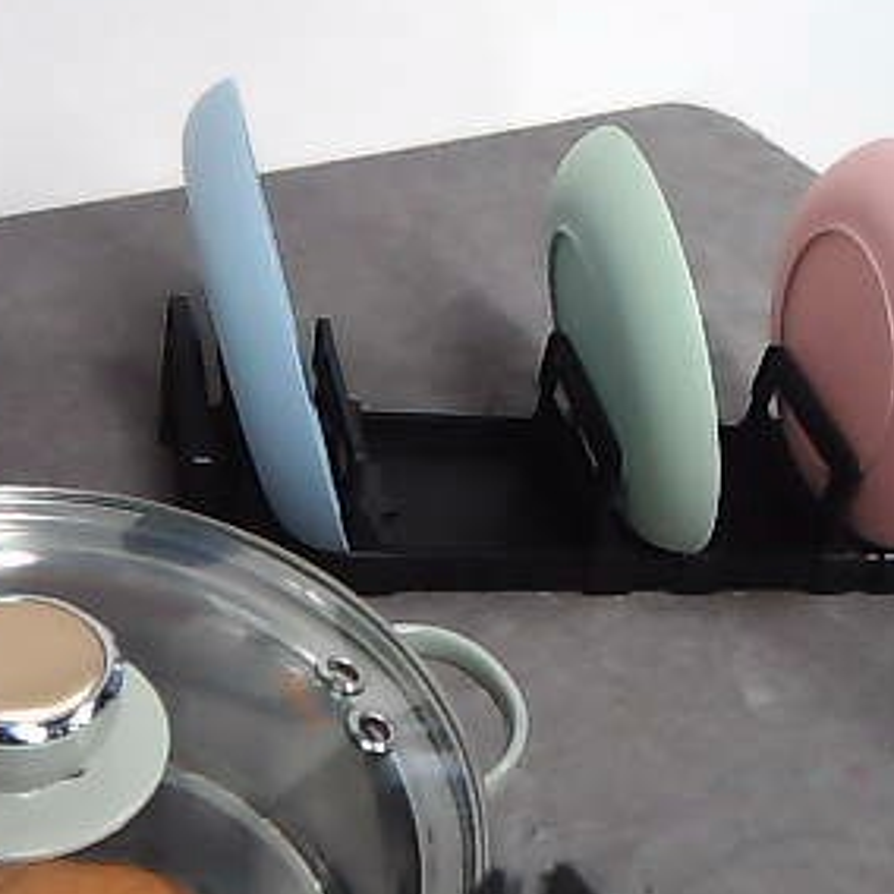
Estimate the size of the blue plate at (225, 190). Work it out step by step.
Real span ≈ 17.9 cm
Edge pixels: (201, 98), (306, 542)
Apparent span = √((306 − 201)² + (542 − 98)²) = 456 px
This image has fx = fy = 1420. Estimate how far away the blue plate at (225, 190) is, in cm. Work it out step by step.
Distance = focal length × real span / apparent span = 1420 × 17.9 / 456 = 55.7 cm
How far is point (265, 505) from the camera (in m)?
0.610
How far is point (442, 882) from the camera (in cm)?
38.9
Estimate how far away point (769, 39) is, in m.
1.232
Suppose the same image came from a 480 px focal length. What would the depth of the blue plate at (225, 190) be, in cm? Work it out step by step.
Distance = focal length × real span / apparent span = 480 × 17.9 / 456 = 18.8 cm
